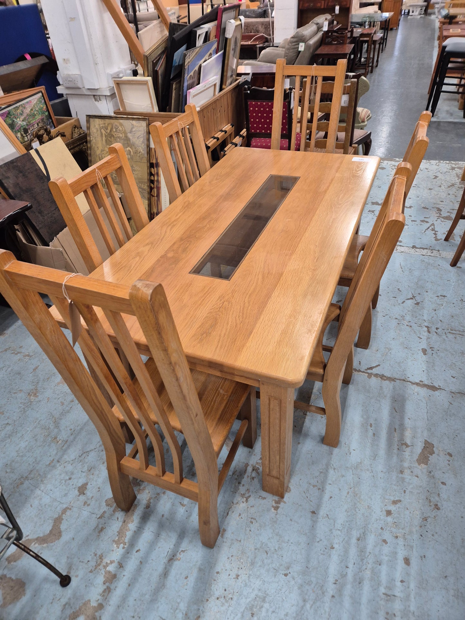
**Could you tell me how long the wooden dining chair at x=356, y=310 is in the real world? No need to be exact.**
1.0 m

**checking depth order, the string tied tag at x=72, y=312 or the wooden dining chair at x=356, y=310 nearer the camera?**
the string tied tag

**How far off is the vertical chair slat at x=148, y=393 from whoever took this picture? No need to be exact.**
1.5 m

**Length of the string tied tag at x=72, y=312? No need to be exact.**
0.2 m

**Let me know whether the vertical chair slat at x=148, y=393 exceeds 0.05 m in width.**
no

